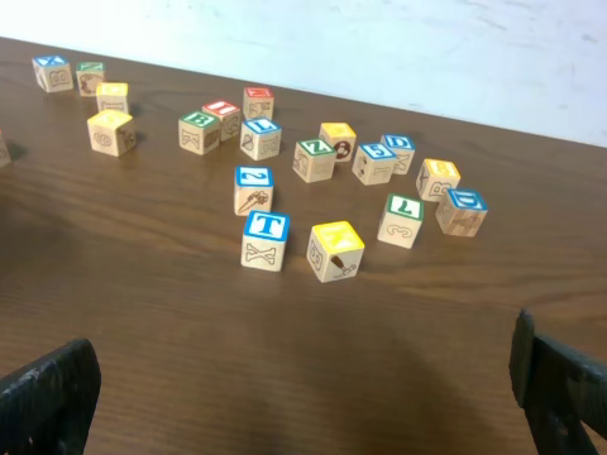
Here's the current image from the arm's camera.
Should a stitched panorama frame go on the right or left edge to reveal more space on the side of the gripper opposite the cube at (x=463, y=207)?
Left.
If the hand sits mid-frame, which side of it, left or right, has more room to spare because of the cube at (x=463, y=207)?
Left.
